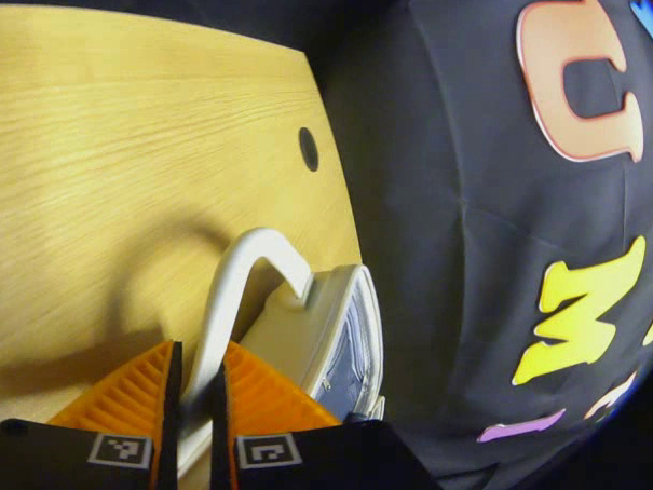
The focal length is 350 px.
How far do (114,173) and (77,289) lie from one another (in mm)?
62

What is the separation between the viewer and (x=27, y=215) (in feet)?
0.284

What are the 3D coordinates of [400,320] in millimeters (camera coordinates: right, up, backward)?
(142, -153, -602)

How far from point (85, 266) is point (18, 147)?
62mm

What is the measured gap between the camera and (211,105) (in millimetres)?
196

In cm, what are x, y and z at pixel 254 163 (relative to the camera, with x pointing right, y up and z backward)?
(-5.3, 6.9, -24.5)

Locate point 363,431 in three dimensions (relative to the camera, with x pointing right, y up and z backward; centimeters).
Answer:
(1.5, -5.6, -8.0)

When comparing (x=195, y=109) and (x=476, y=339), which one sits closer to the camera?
(x=195, y=109)

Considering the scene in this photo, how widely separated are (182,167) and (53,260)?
0.095 metres

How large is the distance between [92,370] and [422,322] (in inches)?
22.17

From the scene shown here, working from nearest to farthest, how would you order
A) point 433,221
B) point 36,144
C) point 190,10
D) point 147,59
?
point 36,144 < point 147,59 < point 190,10 < point 433,221

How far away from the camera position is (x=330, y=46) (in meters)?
0.399

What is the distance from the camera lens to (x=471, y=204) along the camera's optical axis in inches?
18.85

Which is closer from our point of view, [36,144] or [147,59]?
[36,144]

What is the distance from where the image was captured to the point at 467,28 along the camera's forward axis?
350mm

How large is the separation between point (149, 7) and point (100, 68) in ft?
1.199

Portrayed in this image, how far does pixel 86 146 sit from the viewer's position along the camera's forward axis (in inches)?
4.36

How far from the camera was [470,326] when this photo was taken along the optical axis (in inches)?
22.93

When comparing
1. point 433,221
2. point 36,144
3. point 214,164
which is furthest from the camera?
point 433,221

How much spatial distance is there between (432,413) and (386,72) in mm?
793

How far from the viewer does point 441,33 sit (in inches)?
14.35

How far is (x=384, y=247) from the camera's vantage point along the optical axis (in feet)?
1.770

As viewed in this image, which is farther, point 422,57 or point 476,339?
point 476,339
